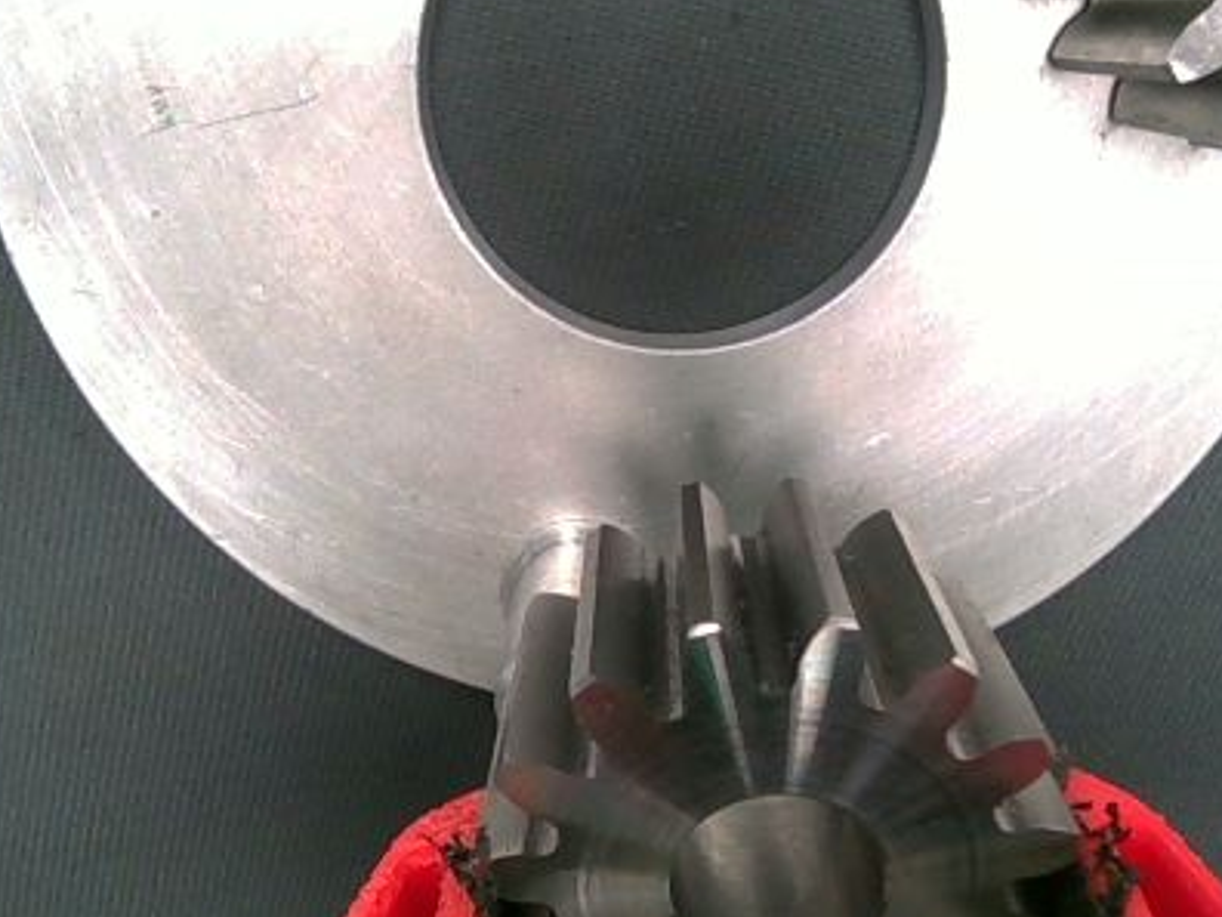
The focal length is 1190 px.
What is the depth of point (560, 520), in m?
0.128
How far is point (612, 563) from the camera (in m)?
0.092
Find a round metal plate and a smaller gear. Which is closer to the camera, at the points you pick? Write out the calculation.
Round metal plate: at (263, 291), depth ≈ 11.8 cm
Smaller gear: at (779, 801), depth ≈ 8.1 cm
Depths: 8.1 < 11.8
Closer: smaller gear
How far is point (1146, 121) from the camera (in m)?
0.108
